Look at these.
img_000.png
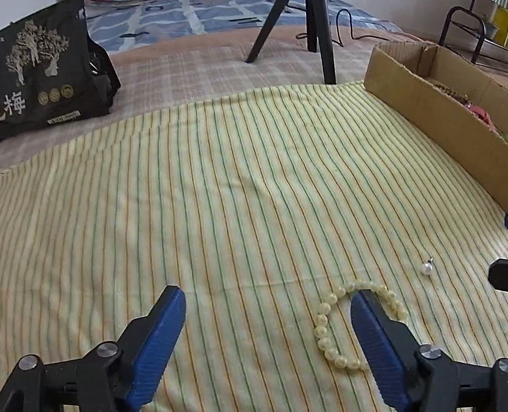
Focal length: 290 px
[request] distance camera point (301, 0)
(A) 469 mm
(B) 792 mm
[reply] B
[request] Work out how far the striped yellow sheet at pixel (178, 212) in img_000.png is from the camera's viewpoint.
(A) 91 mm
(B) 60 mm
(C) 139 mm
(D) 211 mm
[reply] D
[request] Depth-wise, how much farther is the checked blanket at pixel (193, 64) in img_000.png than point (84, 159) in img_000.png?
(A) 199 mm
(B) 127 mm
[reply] B
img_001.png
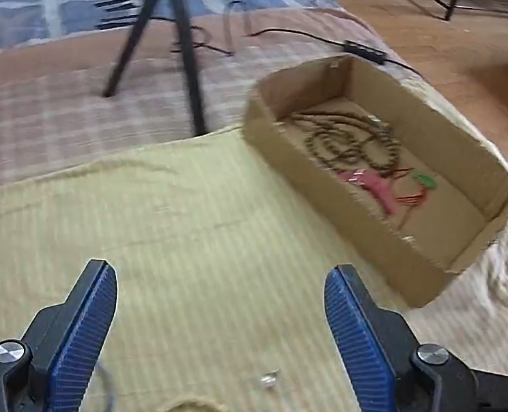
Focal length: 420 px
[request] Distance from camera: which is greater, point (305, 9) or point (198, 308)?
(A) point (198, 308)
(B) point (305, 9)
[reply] B
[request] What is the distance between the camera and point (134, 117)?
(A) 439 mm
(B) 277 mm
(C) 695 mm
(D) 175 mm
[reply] A
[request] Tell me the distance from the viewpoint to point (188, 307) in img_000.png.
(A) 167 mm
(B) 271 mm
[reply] A
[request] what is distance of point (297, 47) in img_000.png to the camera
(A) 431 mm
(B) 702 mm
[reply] A
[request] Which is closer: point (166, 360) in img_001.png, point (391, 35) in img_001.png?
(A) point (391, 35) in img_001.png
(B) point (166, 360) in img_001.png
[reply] B
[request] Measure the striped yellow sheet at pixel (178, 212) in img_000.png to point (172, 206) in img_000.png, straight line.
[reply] 8 mm
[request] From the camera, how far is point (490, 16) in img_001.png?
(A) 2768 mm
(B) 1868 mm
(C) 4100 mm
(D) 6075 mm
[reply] B
